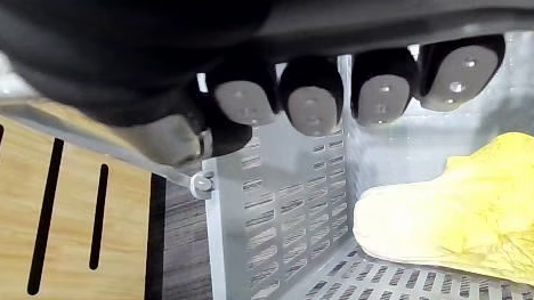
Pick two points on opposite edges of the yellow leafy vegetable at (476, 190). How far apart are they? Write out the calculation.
Actual span ≈ 10.8 cm
Opposite edges: (462, 270), (485, 146)
Span in the image = √((485 - 462)² + (270 - 146)²) = 126 px
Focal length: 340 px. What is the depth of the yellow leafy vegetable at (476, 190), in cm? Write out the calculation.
Distance = focal length × actual span / span in the image = 340 × 10.8 / 126 = 29.1 cm
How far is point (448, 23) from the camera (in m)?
0.066
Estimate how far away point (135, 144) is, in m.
0.089
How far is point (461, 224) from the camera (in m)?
0.295
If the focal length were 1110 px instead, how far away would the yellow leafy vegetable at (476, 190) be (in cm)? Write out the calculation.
Distance = focal length × actual span / span in the image = 1110 × 10.8 / 126 = 95.1 cm
